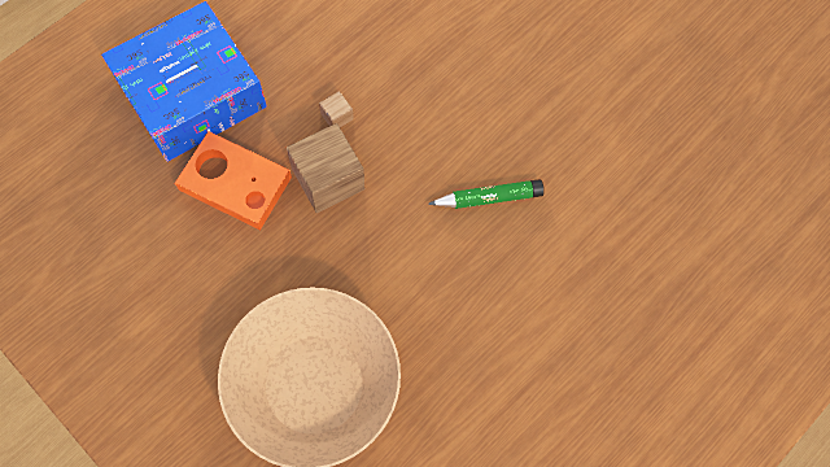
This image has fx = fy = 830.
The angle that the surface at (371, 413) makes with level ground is 57 degrees.
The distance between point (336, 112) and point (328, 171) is 9.0 cm.
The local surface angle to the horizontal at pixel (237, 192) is 0 degrees.
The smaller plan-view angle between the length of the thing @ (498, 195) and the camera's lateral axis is 10 degrees.
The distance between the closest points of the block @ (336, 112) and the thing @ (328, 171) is 1.9 cm.
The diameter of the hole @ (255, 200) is 2.0 cm.
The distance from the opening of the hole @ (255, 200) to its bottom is 1.2 cm.
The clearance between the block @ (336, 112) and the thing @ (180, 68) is 6.0 cm.
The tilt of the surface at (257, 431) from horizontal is 58 degrees.
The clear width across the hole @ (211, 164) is 3.4 cm.
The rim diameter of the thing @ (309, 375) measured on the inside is 16.5 cm.
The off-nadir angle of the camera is 19 degrees.
